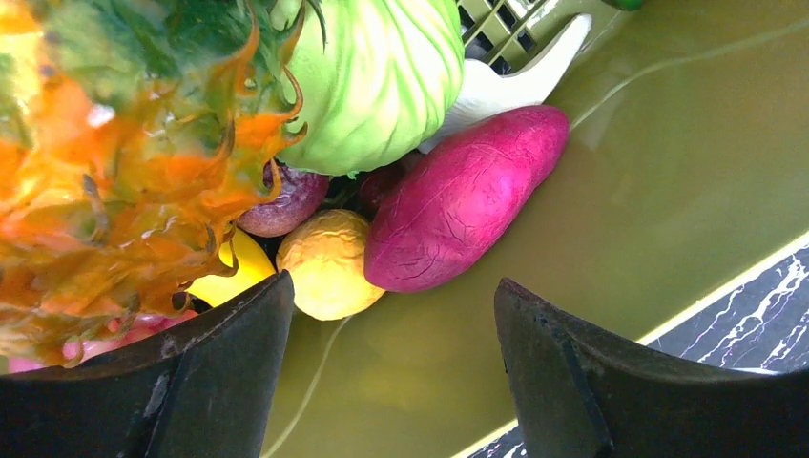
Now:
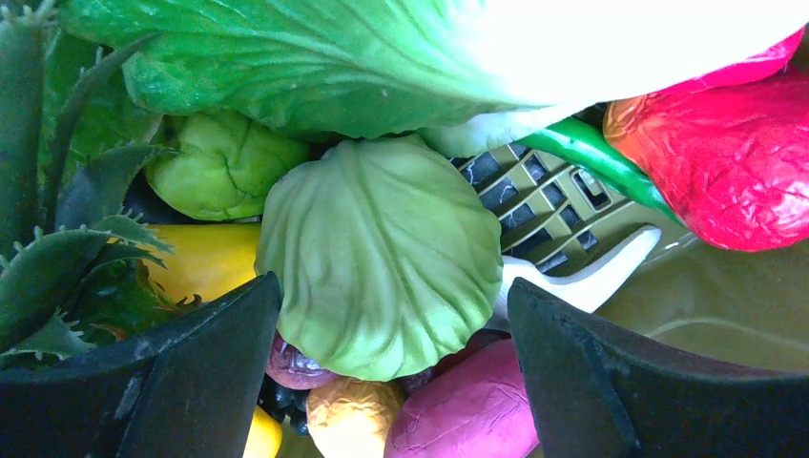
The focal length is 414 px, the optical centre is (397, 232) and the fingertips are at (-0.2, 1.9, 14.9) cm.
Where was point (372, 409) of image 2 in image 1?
[348, 235]
